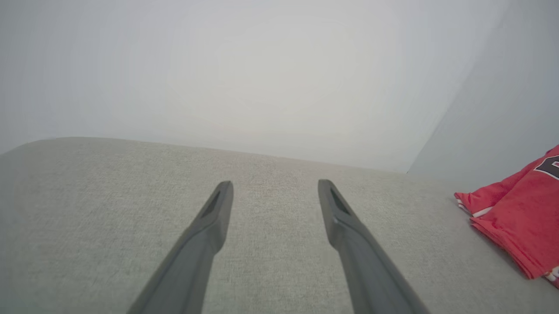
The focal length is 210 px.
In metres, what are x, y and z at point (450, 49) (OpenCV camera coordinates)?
(0.451, -0.263, 0.542)

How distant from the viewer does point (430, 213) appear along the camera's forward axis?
1.073 ft

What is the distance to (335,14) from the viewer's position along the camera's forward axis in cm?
46.9

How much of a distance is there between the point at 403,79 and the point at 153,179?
0.63 metres

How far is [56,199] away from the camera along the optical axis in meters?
0.23

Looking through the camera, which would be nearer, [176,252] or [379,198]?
[176,252]

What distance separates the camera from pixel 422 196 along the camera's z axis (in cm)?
36.6

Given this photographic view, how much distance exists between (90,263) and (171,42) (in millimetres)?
442

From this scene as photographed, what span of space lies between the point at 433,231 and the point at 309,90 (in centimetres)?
40.5

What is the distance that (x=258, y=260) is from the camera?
0.21 metres

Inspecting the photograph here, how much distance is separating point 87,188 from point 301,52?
475 mm

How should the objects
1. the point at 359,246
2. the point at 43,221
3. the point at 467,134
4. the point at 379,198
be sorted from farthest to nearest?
the point at 467,134 > the point at 379,198 > the point at 43,221 > the point at 359,246

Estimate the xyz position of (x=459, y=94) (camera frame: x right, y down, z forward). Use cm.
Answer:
(52.4, -16.1, 60.4)

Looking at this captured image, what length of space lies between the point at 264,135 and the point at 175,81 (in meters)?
0.26

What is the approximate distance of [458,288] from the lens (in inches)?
8.78

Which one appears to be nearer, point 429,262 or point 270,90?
point 429,262

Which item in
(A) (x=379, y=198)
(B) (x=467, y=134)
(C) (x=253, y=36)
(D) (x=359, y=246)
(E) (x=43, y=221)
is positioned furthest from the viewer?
(B) (x=467, y=134)

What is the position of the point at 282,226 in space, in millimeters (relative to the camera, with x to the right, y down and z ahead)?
(5, 88, 249)

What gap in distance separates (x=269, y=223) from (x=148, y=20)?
475 millimetres

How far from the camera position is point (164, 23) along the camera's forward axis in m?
0.44

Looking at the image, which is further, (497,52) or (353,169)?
(497,52)

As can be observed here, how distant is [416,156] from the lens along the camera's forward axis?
720mm

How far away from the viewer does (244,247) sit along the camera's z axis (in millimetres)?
217
